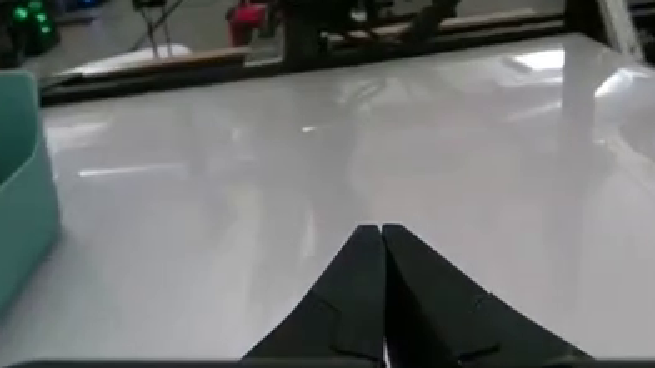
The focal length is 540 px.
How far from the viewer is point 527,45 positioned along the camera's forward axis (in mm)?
655

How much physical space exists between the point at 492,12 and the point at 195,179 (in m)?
0.520

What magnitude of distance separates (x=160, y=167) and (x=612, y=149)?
1.250ft

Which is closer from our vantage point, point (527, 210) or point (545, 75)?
point (527, 210)

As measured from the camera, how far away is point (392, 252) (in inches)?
3.72

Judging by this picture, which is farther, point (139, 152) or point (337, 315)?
point (139, 152)

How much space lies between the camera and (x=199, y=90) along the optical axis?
667 millimetres

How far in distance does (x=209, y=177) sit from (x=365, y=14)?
0.425m

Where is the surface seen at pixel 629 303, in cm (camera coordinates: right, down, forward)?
(15.1, 6.0, 26.8)

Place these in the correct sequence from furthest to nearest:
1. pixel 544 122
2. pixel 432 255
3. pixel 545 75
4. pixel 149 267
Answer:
pixel 545 75
pixel 544 122
pixel 149 267
pixel 432 255

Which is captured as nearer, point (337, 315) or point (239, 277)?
point (337, 315)

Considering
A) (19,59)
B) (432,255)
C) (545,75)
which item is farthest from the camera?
(19,59)

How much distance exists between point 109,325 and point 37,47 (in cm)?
477.4

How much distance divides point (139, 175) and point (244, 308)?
0.227 m

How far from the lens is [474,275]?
12.05 inches

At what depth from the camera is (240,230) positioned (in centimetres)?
38.3

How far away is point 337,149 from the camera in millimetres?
479

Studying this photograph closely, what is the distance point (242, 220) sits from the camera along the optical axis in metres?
0.395

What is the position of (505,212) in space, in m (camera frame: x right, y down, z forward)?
(0.118, 0.019, 0.358)

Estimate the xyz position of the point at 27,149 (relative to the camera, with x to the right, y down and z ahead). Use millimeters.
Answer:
(-231, -27, 414)

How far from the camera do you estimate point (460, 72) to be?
604mm

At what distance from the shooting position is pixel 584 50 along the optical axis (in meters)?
0.615

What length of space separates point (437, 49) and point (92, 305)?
51.5 centimetres
